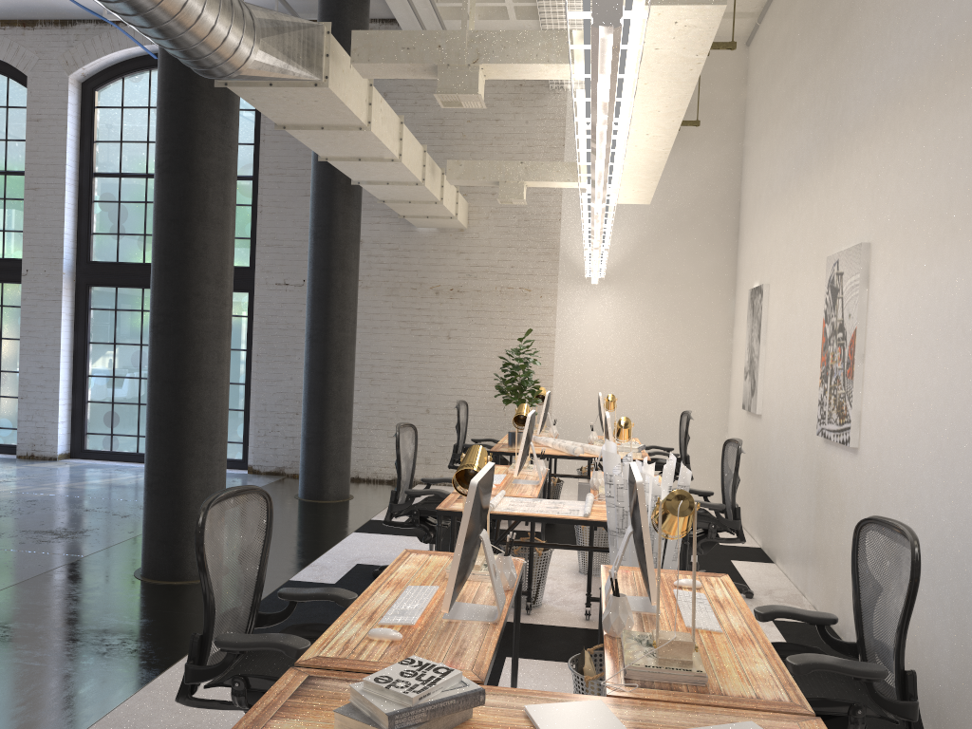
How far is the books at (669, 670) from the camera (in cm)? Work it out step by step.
Edge pixels: (622, 654), (702, 660)
Real size ≈ 23.0 cm
Size in the image = sqrt((702 - 622)^2 + (660 - 654)^2) = 80 px
Focal length ≈ 840 px
Distance = focal length * real size / size in the image = 840 * 23.0 / 80 = 241.5 cm
